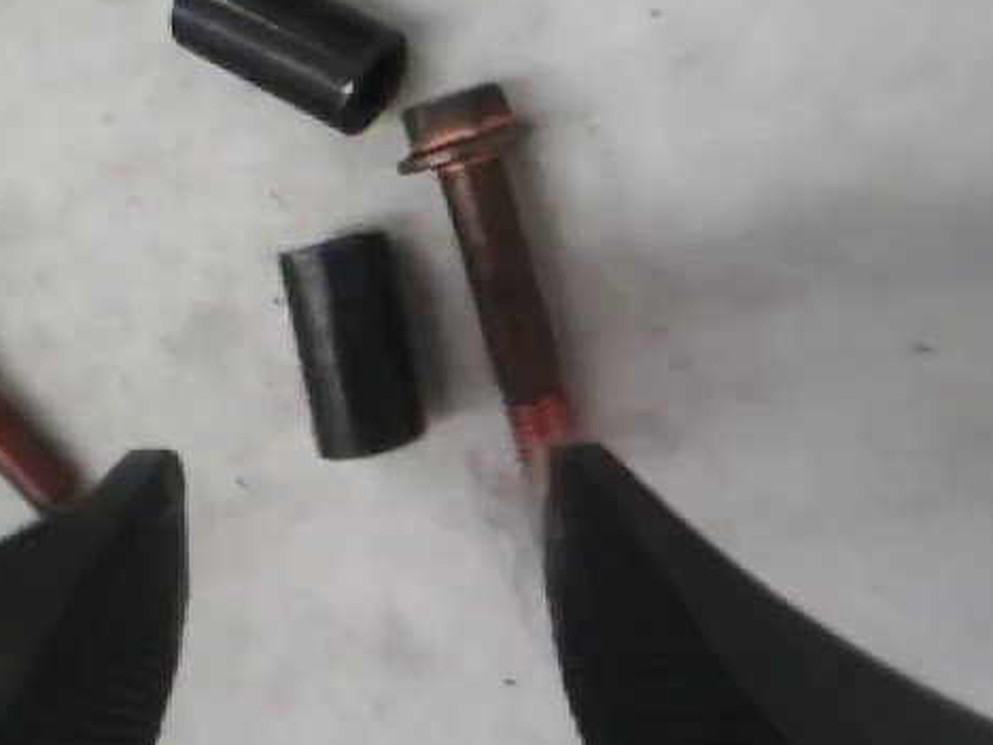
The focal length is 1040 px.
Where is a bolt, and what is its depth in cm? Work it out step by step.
Pixel: (459, 132)
Opposite edges: (439, 98), (568, 401)
Apparent size = sqrt((568 - 439)^2 + (401 - 98)^2) = 329 px
Real size: about 5.0 cm
Distance = focal length * real size / apparent size = 1040 * 5.0 / 329 = 15.8 cm
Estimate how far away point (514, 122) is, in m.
0.153
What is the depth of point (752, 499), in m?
0.156
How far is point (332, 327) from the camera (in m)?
0.161
